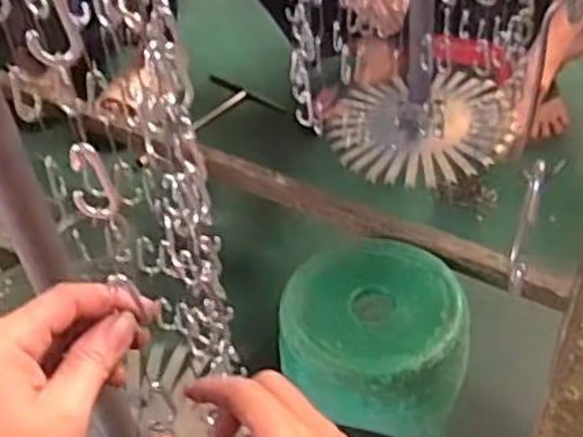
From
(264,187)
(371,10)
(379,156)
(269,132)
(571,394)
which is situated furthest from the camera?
(269,132)

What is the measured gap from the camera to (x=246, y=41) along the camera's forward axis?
162.9cm

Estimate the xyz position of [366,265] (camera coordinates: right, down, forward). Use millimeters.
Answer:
(90, 56, 918)

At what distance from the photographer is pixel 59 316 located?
34.2cm

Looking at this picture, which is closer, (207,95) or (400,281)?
(400,281)

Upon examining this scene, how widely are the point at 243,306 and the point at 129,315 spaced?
0.73 m

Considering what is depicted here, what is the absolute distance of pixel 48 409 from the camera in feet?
1.03

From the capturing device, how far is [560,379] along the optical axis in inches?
8.78

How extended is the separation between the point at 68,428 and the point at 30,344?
4.1 centimetres

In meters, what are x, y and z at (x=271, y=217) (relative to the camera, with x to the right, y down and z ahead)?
(-0.033, -0.001, 1.235)

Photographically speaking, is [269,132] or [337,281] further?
[269,132]

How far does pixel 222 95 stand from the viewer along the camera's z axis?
1.50 metres

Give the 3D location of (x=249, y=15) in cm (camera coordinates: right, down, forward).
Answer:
(-9.4, -45.6, 172.4)

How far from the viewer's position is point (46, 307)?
13.42 inches

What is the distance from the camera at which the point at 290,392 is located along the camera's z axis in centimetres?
39.1

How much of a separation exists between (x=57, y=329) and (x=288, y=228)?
860 mm

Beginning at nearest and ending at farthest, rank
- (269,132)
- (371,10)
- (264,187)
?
(371,10)
(264,187)
(269,132)

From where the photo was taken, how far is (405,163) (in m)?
0.83

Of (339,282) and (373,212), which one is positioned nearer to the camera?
(339,282)

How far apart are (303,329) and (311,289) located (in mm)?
63

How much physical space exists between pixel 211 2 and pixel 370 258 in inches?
42.13

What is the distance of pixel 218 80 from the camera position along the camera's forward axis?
1519mm

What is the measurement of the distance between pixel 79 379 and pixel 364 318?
55.7 cm
